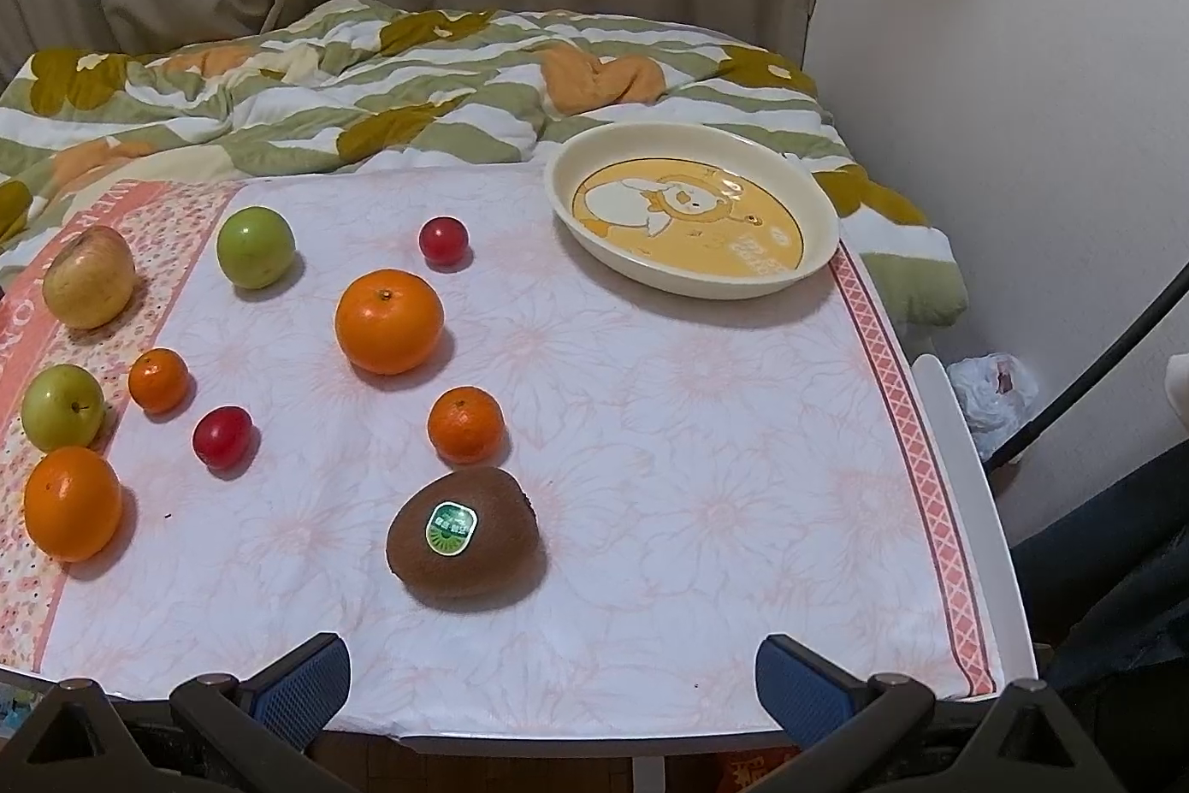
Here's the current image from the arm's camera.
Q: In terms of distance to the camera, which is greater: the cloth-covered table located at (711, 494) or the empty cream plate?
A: empty cream plate
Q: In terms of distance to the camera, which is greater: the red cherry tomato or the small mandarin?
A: red cherry tomato
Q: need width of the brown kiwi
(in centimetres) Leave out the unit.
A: 6.3
